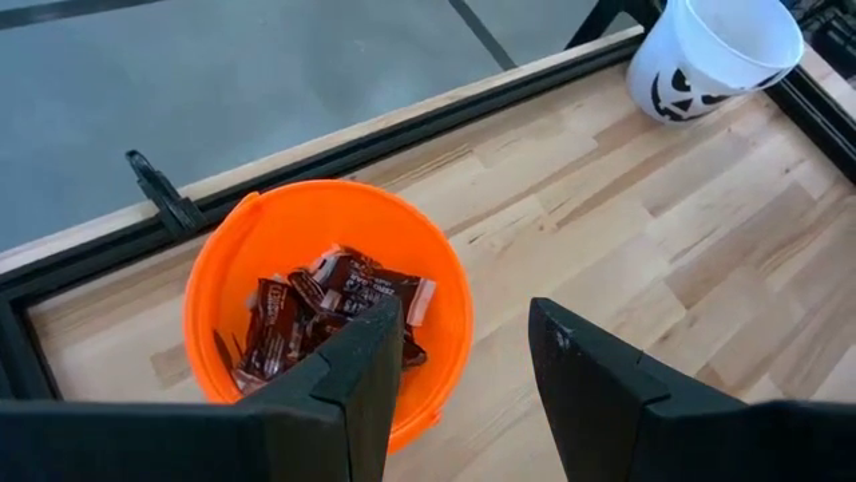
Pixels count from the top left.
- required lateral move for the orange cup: left
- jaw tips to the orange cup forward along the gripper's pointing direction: 16 cm
